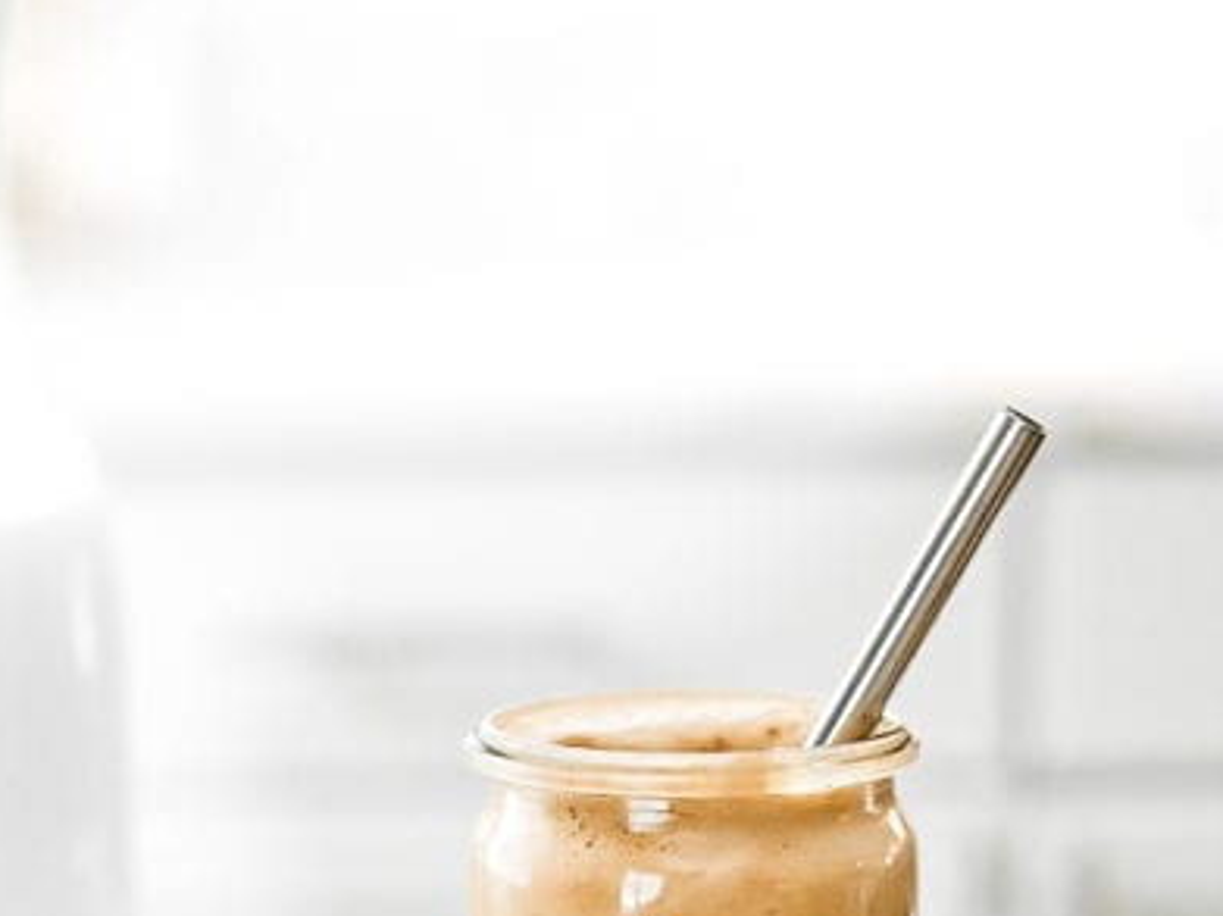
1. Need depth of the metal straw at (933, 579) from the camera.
In camera coordinates, the metal straw at (933, 579) has a depth of 839 millimeters.
